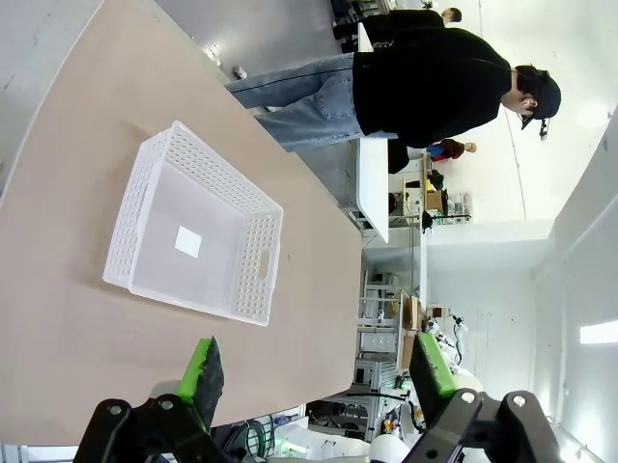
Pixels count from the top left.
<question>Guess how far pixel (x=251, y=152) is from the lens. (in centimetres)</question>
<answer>Maybe 65.9 cm.</answer>
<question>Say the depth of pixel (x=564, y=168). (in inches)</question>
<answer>Maybe 127.3 in.</answer>
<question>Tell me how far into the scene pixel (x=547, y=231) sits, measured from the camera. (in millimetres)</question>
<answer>The depth is 3292 mm.</answer>
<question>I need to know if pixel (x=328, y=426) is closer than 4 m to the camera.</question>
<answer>yes</answer>
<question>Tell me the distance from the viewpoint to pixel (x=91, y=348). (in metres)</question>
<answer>The depth is 0.337 m.</answer>
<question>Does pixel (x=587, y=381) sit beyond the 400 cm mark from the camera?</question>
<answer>no</answer>
